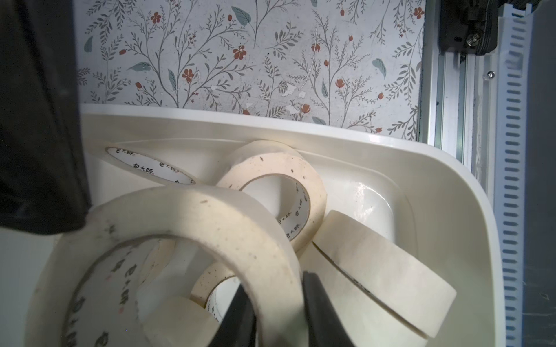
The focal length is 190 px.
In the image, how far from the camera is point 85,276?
2.87 inches

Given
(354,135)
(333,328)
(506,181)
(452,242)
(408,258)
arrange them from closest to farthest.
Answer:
1. (333,328)
2. (408,258)
3. (354,135)
4. (452,242)
5. (506,181)

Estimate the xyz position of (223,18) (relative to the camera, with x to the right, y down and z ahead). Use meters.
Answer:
(-0.074, -0.201, 0.269)

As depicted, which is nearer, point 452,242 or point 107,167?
point 107,167

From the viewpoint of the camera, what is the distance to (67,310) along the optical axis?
73 millimetres

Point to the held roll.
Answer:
[186, 210]

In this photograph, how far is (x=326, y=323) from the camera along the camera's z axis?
0.063m

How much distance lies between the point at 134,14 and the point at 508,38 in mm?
508

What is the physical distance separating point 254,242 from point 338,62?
269 millimetres

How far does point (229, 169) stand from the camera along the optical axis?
0.526ft

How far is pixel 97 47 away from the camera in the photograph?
269 mm

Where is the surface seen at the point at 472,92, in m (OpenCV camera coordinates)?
(0.260, -0.102, 0.260)

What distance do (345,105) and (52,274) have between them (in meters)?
0.282

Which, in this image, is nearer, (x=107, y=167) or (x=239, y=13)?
(x=107, y=167)

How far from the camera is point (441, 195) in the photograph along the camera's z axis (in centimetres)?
19.5

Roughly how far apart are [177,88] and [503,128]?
0.435m

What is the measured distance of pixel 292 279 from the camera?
7.1cm

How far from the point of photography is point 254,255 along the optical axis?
0.232 feet
